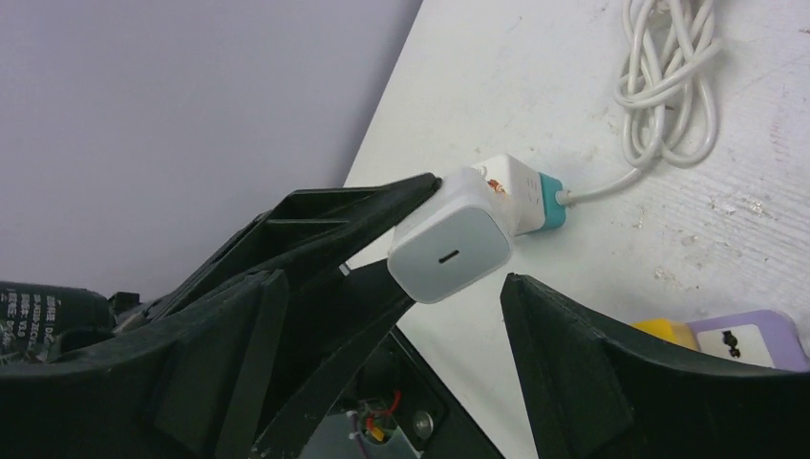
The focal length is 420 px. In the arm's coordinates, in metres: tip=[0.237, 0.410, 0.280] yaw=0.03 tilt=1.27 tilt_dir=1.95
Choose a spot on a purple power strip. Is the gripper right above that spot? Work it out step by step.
Purple power strip: at (752, 337)
Going straight down, the gripper lands at: (400, 280)
Offset right in the image ≈ 0.063 m
Offset up in the image ≈ -0.023 m
Image right, in the arm's axes = (cos(yaw), sin(yaw)) = (cos(0.03), sin(0.03)) = (1.000, 0.030)
Image up, in the arm's axes = (-sin(yaw), cos(yaw)) = (-0.030, 1.000)
Move = offset right × image right + offset up × image up = 0.063 × (1.000, 0.030) + (-0.023) × (-0.030, 1.000) = (0.064, -0.021) m
Target = tip + move = (0.237, 0.410) + (0.064, -0.021) = (0.301, 0.389) m
Length of the move = √(0.064² + (-0.021)²) = 0.067 m
Lined up (within 0.02 m)? 0.067 ≥ 0.02, so no
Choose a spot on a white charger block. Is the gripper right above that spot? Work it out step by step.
White charger block: at (451, 246)
Going straight down, the gripper lands at: (400, 280)
Offset right in the image ≈ 0.020 m
Offset up in the image ≈ 0.010 m
Image right, in the arm's axes = (cos(yaw), sin(yaw)) = (cos(0.03), sin(0.03)) = (1.000, 0.030)
Image up, in the arm's axes = (-sin(yaw), cos(yaw)) = (-0.030, 1.000)
Move = offset right × image right + offset up × image up = 0.020 × (1.000, 0.030) + 0.010 × (-0.030, 1.000) = (0.020, 0.011) m
Target = tip + move = (0.237, 0.410) + (0.020, 0.011) = (0.257, 0.421) m
Length of the move = √(0.020² + 0.011²) = 0.023 m
Lined up (within 0.02 m)? 0.023 ≥ 0.02, so no
